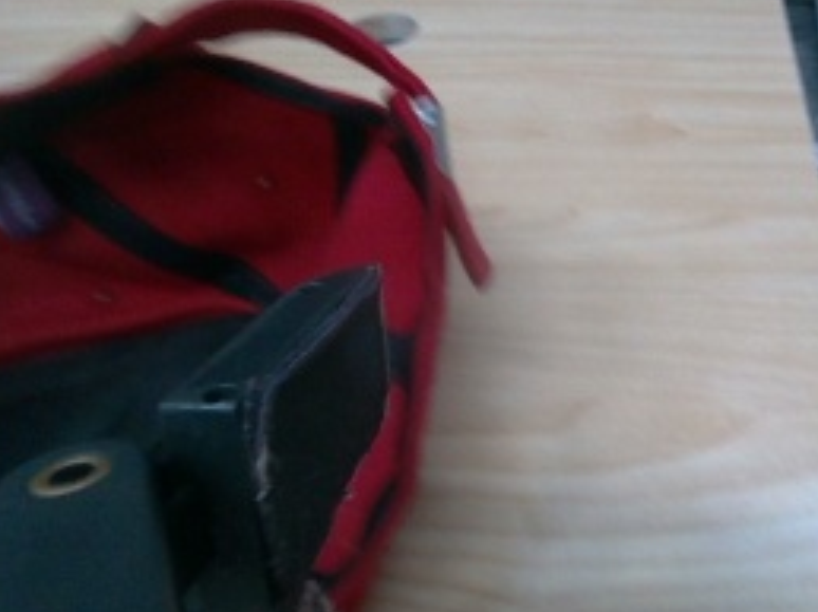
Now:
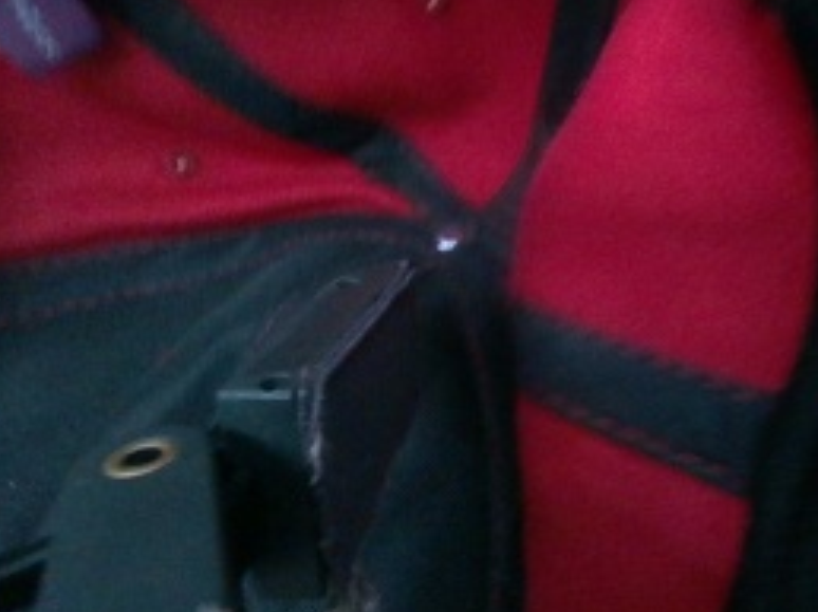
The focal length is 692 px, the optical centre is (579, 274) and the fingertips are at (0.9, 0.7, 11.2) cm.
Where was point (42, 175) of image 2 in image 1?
[8, 309]
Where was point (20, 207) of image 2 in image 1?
out of view
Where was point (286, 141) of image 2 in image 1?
[174, 275]
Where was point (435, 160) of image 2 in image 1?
[272, 278]
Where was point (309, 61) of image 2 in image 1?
[186, 222]
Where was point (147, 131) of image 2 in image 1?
[82, 276]
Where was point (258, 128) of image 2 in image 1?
[155, 267]
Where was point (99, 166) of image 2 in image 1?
[48, 300]
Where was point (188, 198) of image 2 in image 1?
[107, 317]
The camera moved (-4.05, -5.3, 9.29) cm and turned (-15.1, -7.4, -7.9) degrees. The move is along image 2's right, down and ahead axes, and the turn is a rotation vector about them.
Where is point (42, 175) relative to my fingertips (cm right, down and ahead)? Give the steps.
Match in image 1: (8, 309)
Lens distortion: small
With the camera's turn undone = (8, 309) rotated by (15.1, 7.4, 7.9) degrees = (141, 60)
Parallax in y = 60 - 175 = -115 px
Pixels from centre = 60 - 274 = -214 px
Depth = (focal length · move down - pixels from centre · move ahead) / parallax = (692 · (-5.3) - (-214) · 9.29) / (-115) = (-3667.6 - (-1988.06)) / (-115) = -1679.54 / (-115) = 14.6 cm
Right of the camera ≈ -11.5 cm
Down from the camera ≈ -2.1 cm
Offset = (right, down, depth) - fingertips = (-11.5, -2.1, 14.6) - (0.9, 0.7, 11.2) = (-12.4, -2.8, 3.4) cm
If I closed now, would that point be between the fingertips? no
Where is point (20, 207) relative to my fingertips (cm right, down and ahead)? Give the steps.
Match in image 1: out of view, so can't triangulate
Depth by eye ≈ 14.3 cm
Right of the camera = (x - centre x) · depth / focal length = (20 - 579) · 14.3 / 692 = -11.6 cm
Down from the camera = (y - centre y) · depth / focal length = (207 - 274) · 14.3 / 692 = -1.4 cm
Offset = (right, down, depth) - fingertips = (-11.6, -1.4, 14.3) - (0.9, 0.7, 11.2) = (-12.5, -2.1, 3.1) cm
If I closed now, would that point be between the fingertips? no
